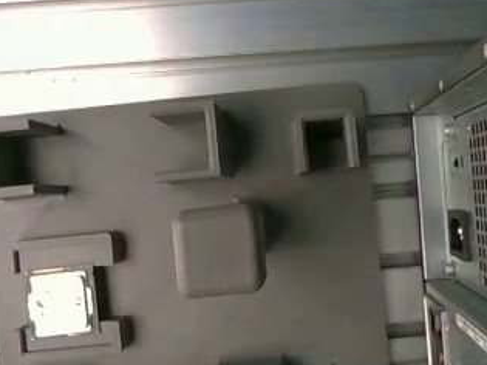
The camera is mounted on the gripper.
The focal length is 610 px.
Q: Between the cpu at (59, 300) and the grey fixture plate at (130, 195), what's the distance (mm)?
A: 67 millimetres
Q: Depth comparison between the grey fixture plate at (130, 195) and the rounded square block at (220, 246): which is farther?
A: the grey fixture plate
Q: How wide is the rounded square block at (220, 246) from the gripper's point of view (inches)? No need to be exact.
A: 1 inch
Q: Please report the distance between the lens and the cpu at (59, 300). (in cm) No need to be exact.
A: 33 centimetres
